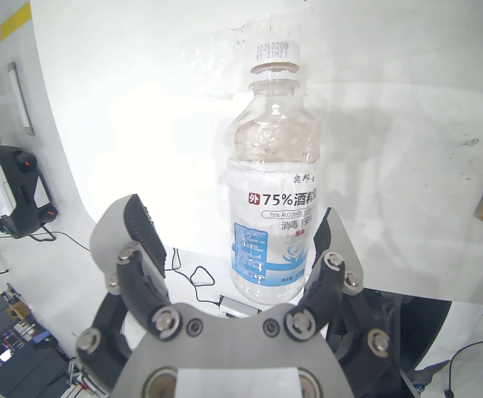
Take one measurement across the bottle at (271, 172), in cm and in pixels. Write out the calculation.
Real size ≈ 5.2 cm
Endpoints: (227, 172), (316, 172)
Size in pixels = 316 - 227 = 89 px
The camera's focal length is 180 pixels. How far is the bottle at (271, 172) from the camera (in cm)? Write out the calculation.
Distance from the camera = focal length * real size / size in pixels = 180 * 5.2 / 89 = 10.5 cm
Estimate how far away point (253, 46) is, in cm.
13.0
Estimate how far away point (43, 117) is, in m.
1.060
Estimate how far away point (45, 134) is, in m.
1.112
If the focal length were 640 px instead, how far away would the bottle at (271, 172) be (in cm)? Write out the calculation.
Distance from the camera = focal length * real size / size in pixels = 640 * 5.2 / 89 = 37.4 cm
